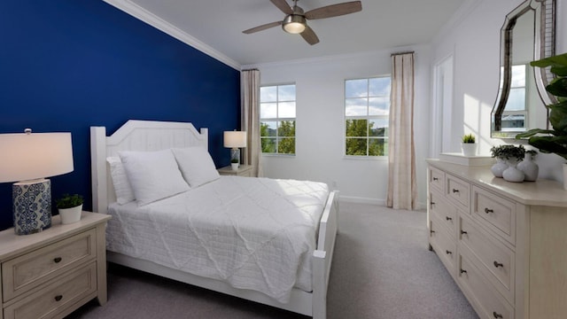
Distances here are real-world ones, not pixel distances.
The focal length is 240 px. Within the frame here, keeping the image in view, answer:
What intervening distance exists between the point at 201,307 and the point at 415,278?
1724 mm

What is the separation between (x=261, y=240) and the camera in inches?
59.3

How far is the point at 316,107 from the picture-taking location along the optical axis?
173 inches

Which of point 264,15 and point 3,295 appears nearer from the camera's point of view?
point 3,295

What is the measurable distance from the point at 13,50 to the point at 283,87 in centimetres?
361

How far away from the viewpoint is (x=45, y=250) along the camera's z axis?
1.40 metres

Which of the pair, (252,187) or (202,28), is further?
(202,28)

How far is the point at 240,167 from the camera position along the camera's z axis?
13.5 feet

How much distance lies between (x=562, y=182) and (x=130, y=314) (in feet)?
9.25

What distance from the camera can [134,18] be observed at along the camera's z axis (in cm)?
260

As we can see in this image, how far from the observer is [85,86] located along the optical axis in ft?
7.07

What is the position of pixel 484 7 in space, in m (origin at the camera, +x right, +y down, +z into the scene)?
(1.92, -1.45, 2.29)

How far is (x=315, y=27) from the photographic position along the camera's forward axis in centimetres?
310

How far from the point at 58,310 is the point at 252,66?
4321 millimetres

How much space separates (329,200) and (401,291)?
0.90m

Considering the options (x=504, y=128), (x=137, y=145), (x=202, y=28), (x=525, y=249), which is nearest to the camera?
(x=525, y=249)

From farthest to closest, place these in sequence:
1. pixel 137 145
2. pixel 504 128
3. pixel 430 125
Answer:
pixel 430 125
pixel 137 145
pixel 504 128

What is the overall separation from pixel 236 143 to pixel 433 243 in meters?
2.95

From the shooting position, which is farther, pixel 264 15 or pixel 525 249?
pixel 264 15

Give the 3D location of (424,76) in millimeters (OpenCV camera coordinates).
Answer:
(2231, -1308, 3783)

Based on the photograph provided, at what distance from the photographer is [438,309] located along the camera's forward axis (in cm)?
166

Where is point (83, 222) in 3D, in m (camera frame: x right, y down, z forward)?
(-1.36, 0.43, 1.63)
